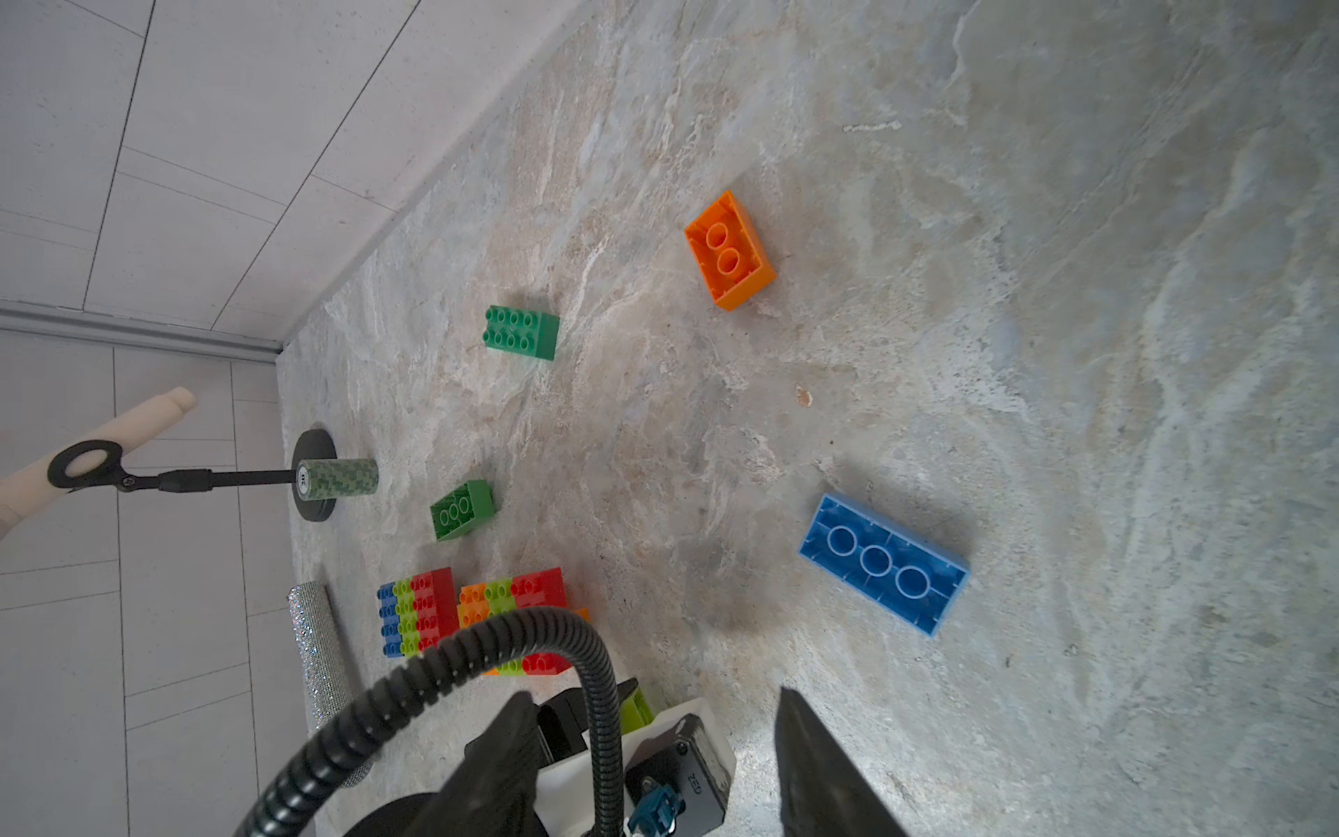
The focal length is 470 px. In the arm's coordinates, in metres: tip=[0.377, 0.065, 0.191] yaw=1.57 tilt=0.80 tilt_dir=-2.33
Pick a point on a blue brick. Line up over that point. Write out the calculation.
Blue brick: at (909, 573)
Going straight down, the gripper lands at: (850, 574)
Gap right in the picture ≈ 0.025 m
Gap up in the picture ≈ 0.003 m
Picture right, in the arm's axes = (cos(yaw), sin(yaw)) = (cos(1.57), sin(1.57)) = (0.001, 1.000)
Picture up, in the arm's axes = (-sin(yaw), cos(yaw)) = (-1.000, 0.001)
Move = gap right * picture right + gap up * picture up = 0.025 * (0.001, 1.000) + 0.003 * (-1.000, 0.001) = (-0.003, 0.025) m
Target = tip + move = (0.377, 0.065) + (-0.003, 0.025) = (0.374, 0.090) m
Distance to move = sqrt((-0.003)^2 + 0.025^2) = 0.025 m
Lined up before the move (within 0.02 m)? 0.025 >= 0.02, so no
